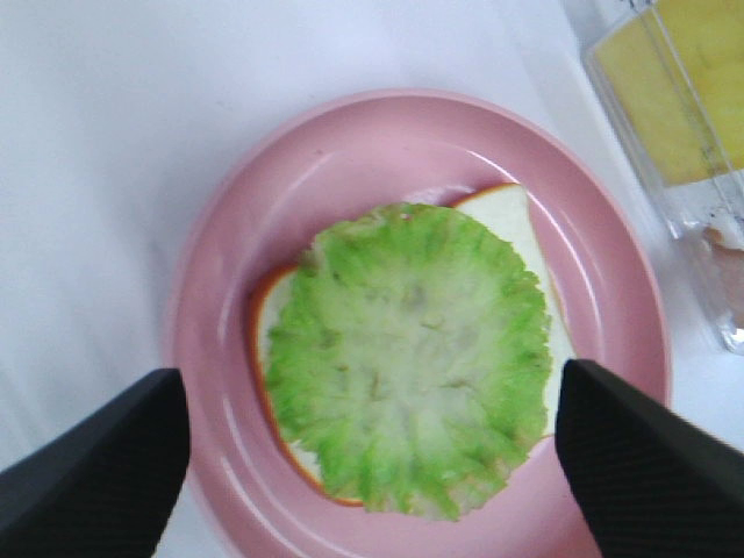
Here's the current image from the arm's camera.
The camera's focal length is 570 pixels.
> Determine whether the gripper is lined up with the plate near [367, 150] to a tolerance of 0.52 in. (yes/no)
no
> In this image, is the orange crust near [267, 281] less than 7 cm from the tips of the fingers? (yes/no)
no
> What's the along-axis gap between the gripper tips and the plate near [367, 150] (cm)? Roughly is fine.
~14 cm
